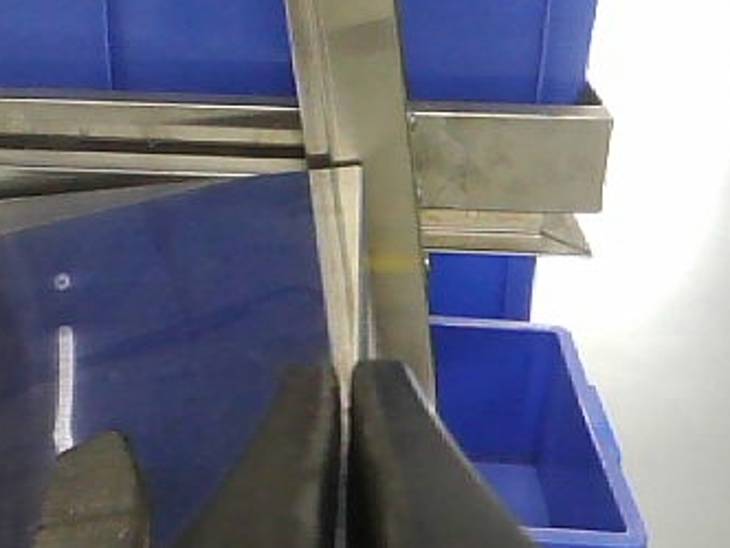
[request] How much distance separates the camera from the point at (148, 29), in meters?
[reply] 0.715 m
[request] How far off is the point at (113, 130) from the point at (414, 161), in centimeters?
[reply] 19.8 cm
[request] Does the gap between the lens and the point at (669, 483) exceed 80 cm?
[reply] Yes
